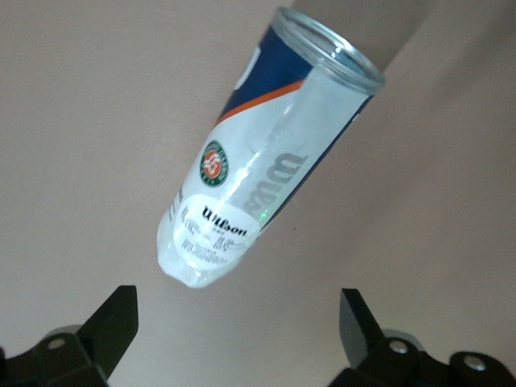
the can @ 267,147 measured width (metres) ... 0.066
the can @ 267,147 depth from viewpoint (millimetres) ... 194
